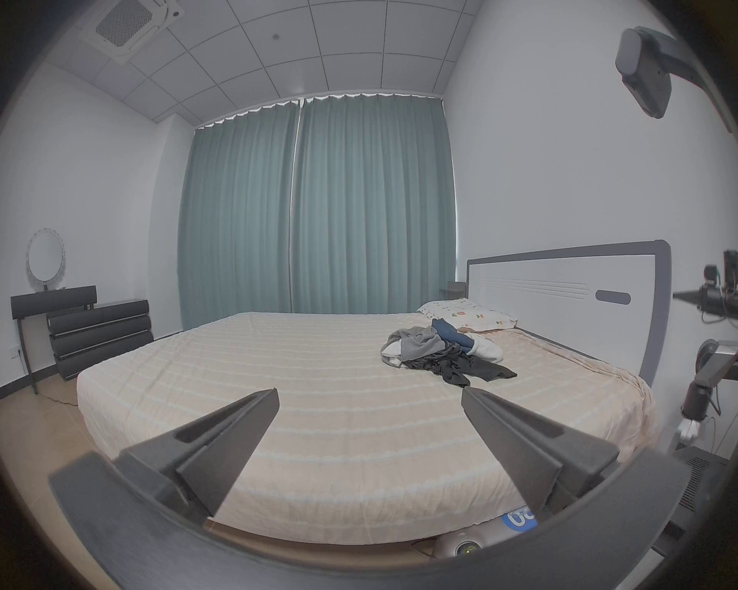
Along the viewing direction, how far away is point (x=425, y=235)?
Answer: approx. 189.8 cm
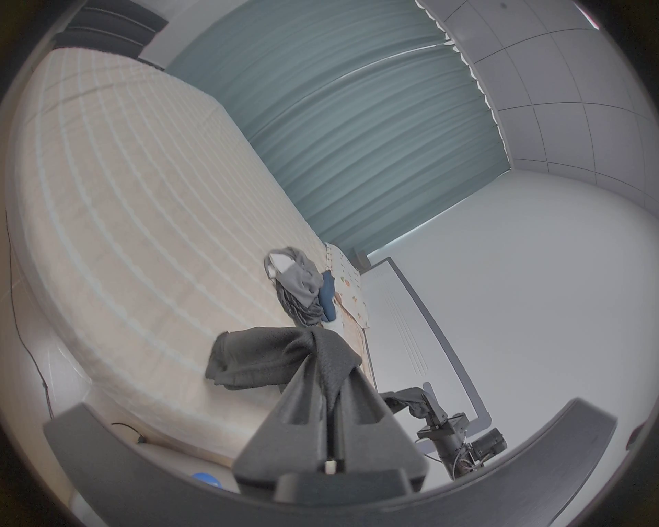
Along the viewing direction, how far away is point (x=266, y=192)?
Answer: approx. 97.5 cm
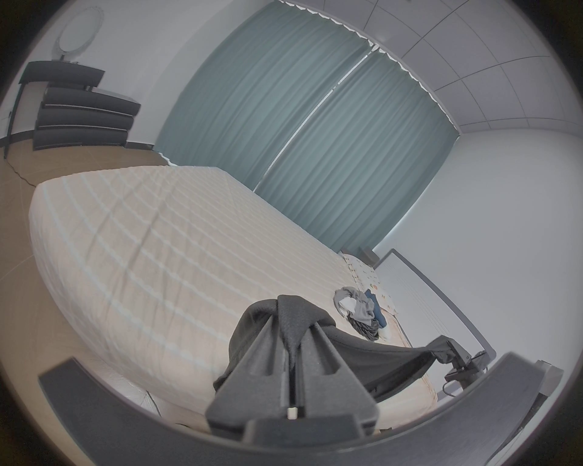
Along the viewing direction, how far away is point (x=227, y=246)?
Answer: approx. 56.3 cm
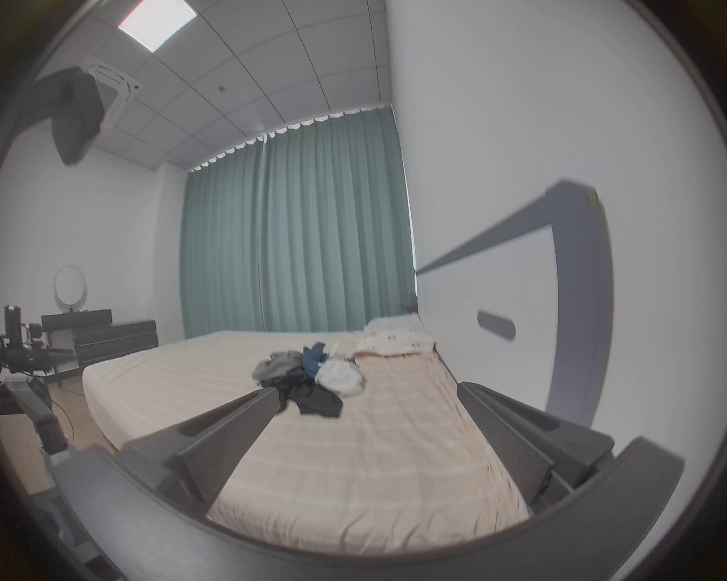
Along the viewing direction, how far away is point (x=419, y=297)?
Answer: approx. 142.6 cm
